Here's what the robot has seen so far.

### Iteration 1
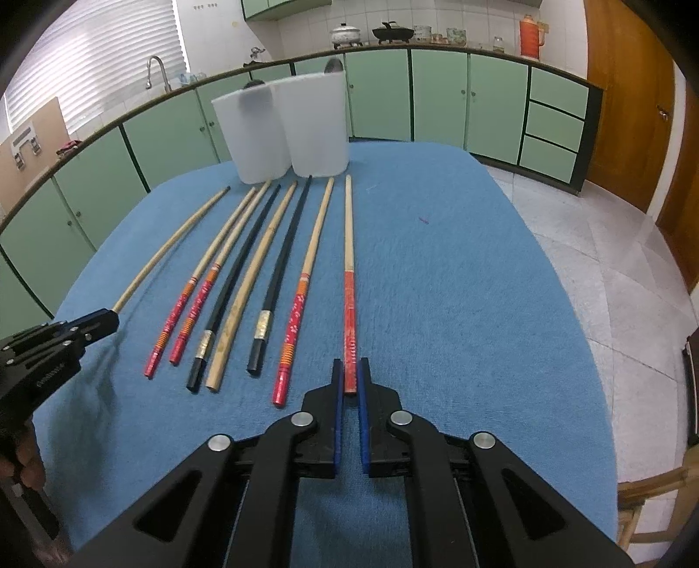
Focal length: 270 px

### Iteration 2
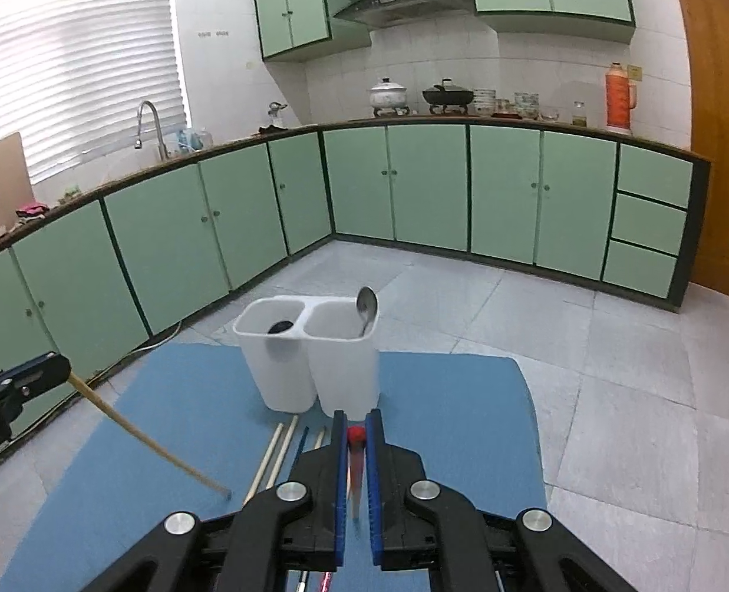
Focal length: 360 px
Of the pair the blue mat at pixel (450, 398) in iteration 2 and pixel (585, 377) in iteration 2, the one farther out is pixel (585, 377) in iteration 2.
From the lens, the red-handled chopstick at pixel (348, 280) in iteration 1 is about 17 cm away.
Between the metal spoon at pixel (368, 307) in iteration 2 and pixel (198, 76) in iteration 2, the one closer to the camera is the metal spoon at pixel (368, 307) in iteration 2.
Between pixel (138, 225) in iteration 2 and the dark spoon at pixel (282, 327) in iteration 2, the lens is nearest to the dark spoon at pixel (282, 327) in iteration 2.
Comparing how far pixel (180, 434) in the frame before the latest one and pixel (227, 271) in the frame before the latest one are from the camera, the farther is pixel (227, 271) in the frame before the latest one.
